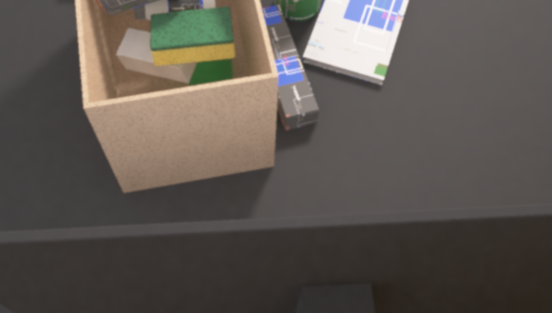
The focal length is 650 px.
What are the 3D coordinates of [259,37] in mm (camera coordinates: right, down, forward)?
(-18, -134, 727)

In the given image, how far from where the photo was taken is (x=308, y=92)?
0.876 meters

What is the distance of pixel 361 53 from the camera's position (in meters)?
0.934

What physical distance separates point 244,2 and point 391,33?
24.6 centimetres

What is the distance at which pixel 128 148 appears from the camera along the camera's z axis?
743mm

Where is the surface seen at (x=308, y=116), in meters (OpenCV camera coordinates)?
(0.043, -0.054, 0.874)

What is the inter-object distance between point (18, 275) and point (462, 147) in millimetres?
623

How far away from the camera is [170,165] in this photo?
802 mm

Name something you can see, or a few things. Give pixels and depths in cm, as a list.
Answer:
- book (357,27): 95.5 cm
- box (291,74): 88.8 cm

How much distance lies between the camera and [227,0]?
985 millimetres

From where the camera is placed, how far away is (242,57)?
0.940 metres

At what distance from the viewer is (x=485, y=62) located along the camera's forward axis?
3.117 feet

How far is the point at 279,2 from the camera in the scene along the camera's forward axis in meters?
0.950
